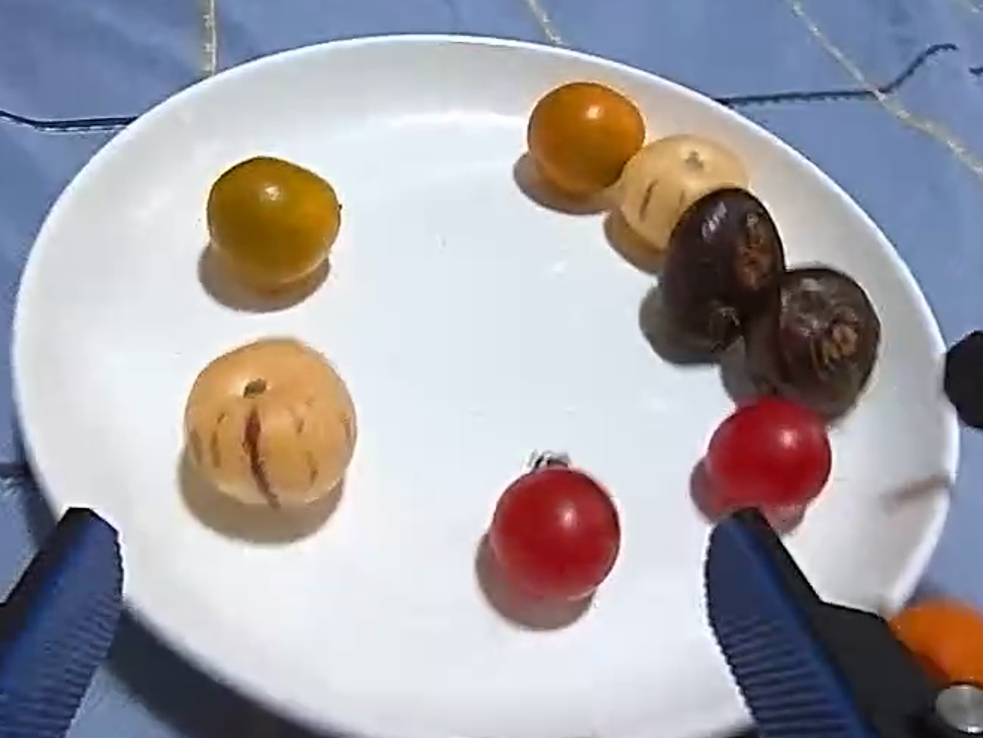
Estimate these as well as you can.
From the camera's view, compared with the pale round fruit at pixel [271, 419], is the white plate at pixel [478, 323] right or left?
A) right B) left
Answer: A
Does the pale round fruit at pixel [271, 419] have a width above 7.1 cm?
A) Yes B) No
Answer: B
